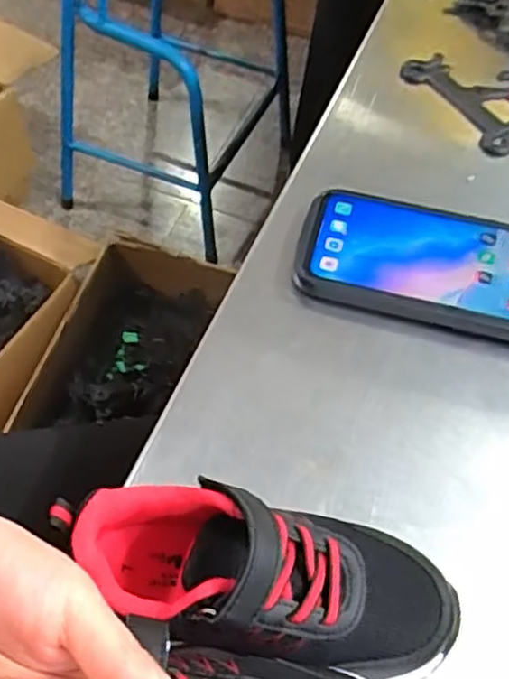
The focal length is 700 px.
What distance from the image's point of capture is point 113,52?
1.678 m

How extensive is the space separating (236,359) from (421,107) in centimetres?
26.0

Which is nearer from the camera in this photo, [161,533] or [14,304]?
[161,533]

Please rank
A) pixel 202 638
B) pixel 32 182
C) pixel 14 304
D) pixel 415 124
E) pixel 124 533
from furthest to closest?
pixel 32 182
pixel 14 304
pixel 415 124
pixel 124 533
pixel 202 638

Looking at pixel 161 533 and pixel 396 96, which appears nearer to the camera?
pixel 161 533

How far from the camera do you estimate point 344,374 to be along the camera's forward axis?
0.394 metres

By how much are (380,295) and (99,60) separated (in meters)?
1.463

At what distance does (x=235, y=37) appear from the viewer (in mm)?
1790

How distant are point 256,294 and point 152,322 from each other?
0.694m

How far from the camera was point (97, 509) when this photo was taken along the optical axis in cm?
26.7

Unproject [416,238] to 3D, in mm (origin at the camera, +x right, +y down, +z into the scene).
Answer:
(91, -54, 443)

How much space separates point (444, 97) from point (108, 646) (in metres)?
0.473

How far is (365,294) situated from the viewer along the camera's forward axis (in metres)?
0.415

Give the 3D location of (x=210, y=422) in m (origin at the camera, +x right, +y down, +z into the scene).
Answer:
(-0.024, 0.045, 0.368)

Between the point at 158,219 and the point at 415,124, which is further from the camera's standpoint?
the point at 158,219

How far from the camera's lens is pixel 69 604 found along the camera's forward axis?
0.198 meters

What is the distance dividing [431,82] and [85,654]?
19.06 inches

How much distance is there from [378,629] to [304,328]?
0.188 m

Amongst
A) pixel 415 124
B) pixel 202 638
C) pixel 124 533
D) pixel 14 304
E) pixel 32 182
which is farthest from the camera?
pixel 32 182

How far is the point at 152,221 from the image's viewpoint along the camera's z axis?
4.677ft

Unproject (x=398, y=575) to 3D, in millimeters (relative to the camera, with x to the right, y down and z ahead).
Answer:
(59, 98, 286)

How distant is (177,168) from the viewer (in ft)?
4.791

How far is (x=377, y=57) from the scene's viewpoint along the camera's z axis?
56.8 cm
